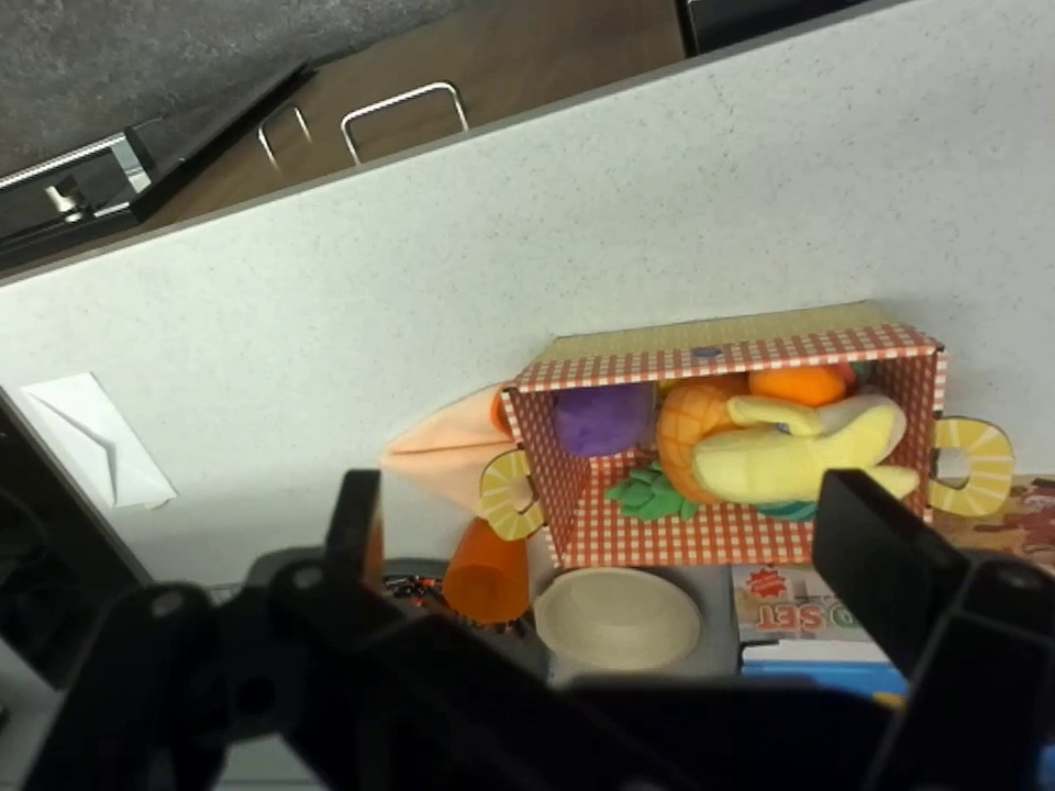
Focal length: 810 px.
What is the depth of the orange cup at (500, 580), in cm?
74.1
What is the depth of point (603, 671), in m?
0.840
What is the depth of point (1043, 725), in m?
0.082
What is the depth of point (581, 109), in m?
0.531
